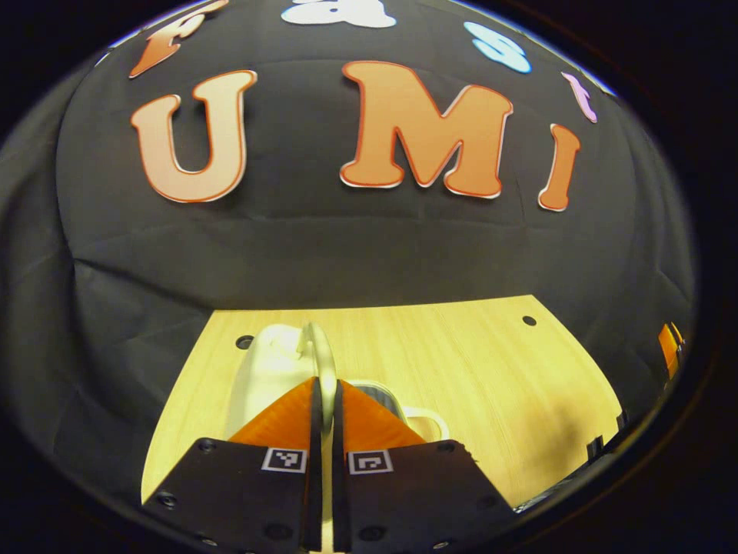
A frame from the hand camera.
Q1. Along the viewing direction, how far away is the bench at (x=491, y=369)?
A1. 506mm

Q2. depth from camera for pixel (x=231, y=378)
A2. 459mm

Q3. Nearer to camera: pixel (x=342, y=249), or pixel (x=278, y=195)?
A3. pixel (x=278, y=195)

